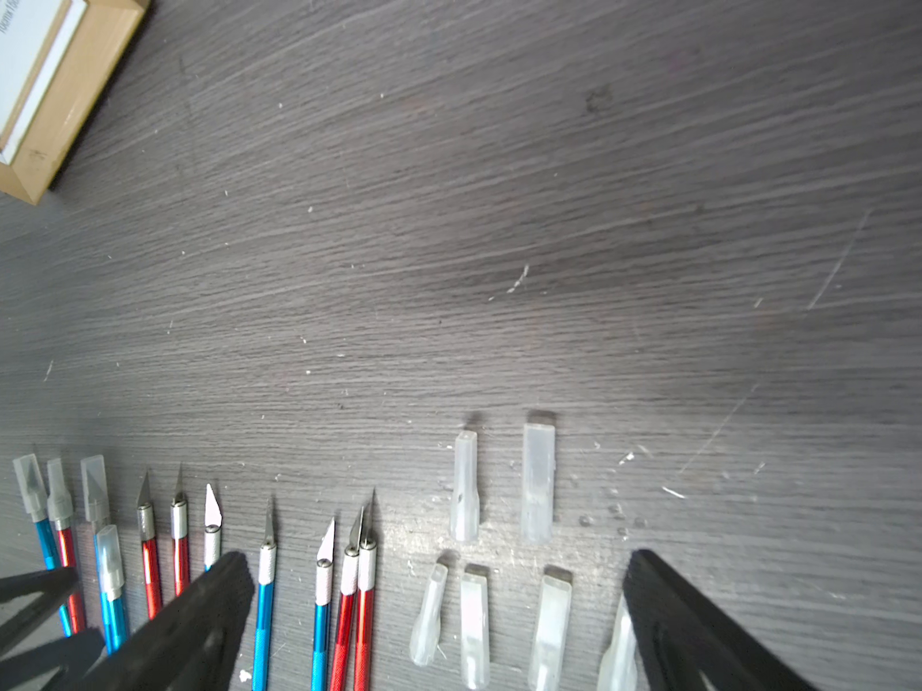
Question: Find: distance between gripper tips and the translucent protective cap near (467, 500). (Unit: centimetres) Tell me briefly.
Answer: The translucent protective cap near (467, 500) is 6.5cm away.

Question: How far must the arm move sideways so the gripper is aligned with the translucent plastic cap near (540, 435) in centimetres? Tell me briefly.
Answer: Something like 3.5cm to the right.

Question: Along the gripper's pointing direction, how far is the fingertip plane from the translucent plastic cap near (540, 435) in centimetres? Tell me briefly.
Answer: Approx. 5.7cm.

